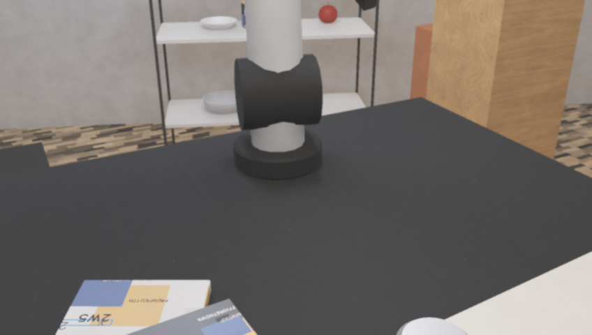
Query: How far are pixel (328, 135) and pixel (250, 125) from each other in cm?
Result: Approximately 21.9 cm.
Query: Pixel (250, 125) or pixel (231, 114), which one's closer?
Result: Should be pixel (250, 125).
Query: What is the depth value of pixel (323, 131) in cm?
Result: 109.6 cm.
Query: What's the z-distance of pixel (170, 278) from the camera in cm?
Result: 69.9 cm, roughly.
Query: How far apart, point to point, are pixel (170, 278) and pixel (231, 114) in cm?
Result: Just about 150.9 cm.
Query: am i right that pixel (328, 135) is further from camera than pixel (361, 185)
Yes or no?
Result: Yes
